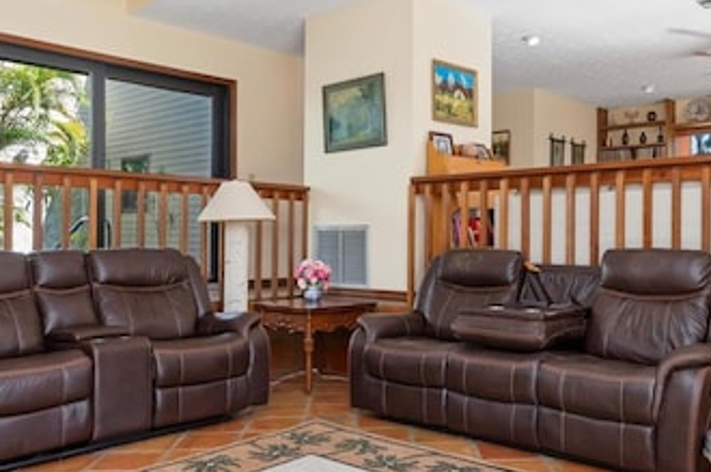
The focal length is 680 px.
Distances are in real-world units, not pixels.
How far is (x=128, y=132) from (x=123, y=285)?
2.42 meters

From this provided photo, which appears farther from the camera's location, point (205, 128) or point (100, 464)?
point (205, 128)

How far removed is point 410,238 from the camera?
198 inches

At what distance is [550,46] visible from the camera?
6445 mm

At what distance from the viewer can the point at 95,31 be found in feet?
19.2

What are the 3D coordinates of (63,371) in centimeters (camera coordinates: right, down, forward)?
(-135, 64, 336)

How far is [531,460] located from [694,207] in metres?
1.69

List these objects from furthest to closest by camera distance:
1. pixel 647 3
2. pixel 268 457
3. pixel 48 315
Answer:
pixel 647 3 → pixel 48 315 → pixel 268 457

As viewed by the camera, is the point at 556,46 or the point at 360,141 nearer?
the point at 360,141

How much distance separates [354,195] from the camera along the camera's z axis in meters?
5.53

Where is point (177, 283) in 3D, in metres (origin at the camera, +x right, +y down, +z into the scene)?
(-1.10, 0.30, 4.44)

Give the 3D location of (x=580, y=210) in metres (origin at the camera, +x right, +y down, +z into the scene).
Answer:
(1.42, -0.16, 4.15)

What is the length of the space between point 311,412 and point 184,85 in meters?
3.64

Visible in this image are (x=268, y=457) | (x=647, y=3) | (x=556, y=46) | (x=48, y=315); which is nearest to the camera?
(x=268, y=457)

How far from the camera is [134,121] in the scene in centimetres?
629

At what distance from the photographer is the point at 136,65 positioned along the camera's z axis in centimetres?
611

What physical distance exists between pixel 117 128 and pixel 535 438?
180 inches

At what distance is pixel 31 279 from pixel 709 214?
3.72m

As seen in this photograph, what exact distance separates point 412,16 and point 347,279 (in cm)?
211

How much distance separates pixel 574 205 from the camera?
412cm

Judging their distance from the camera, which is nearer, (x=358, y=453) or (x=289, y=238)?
(x=358, y=453)

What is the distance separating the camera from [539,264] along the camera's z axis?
4193mm

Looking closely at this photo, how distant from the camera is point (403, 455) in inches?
129
